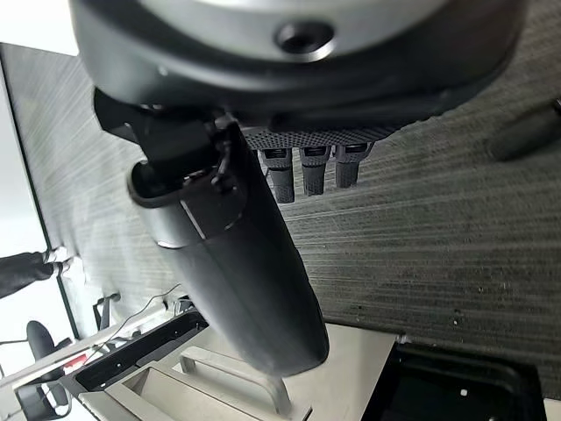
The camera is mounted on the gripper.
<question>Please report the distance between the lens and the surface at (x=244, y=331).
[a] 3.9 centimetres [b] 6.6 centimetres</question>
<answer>[b] 6.6 centimetres</answer>
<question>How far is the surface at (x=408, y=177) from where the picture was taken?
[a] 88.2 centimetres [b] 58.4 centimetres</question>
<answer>[b] 58.4 centimetres</answer>
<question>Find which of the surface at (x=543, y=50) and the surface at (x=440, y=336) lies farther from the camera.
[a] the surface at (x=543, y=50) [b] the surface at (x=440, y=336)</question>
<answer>[b] the surface at (x=440, y=336)</answer>
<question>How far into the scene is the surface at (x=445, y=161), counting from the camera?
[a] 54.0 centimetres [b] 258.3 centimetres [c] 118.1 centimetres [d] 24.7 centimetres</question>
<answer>[a] 54.0 centimetres</answer>
